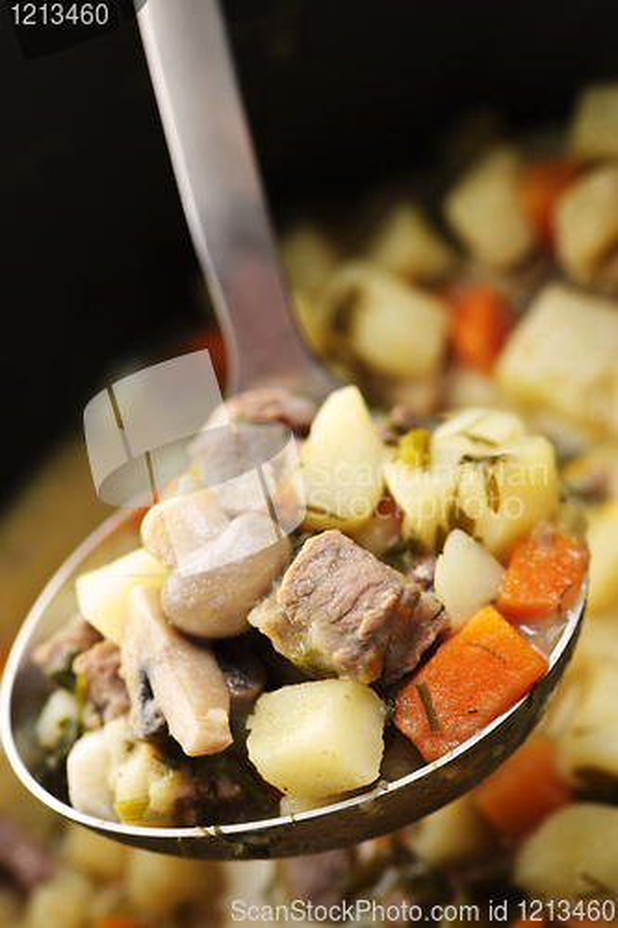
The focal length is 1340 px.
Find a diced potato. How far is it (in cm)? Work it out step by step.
Position in the image: (342, 464)
Endpoints: (334, 528), (349, 386)
Size in the image = sqrt((349 - 334)**2 + (528 - 386)**2) = 143 px
True size ~ 2.4 cm
Depth = focal length * true size / size in the image = 1340 * 2.4 / 143 = 22.5 cm
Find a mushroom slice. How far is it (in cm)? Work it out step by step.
Position in the image: (173, 678)
Endpoints: (128, 596), (216, 752)
Size in the image = sqrt((216 - 128)**2 + (752 - 596)**2) = 179 px
True size ~ 2.7 cm
Depth = focal length * true size / size in the image = 1340 * 2.7 / 179 = 20.2 cm
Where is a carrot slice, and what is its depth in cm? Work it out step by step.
Position in the image: (466, 683)
Endpoints: (409, 737), (520, 635)
Size in the image = sqrt((520 - 409)**2 + (737 - 635)**2) = 151 px
True size ~ 2.3 cm
Depth = focal length * true size / size in the image = 1340 * 2.3 / 151 = 20.4 cm
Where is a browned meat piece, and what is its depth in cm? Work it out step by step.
Position in the image: (347, 613)
Endpoints: (271, 594), (435, 637)
Size in the image = sqrt((435 - 271)**2 + (637 - 594)**2) = 170 px
True size ~ 2.5 cm
Depth = focal length * true size / size in the image = 1340 * 2.5 / 170 = 19.7 cm
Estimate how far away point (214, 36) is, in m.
0.27
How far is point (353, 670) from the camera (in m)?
0.20
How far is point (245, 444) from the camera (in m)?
0.23
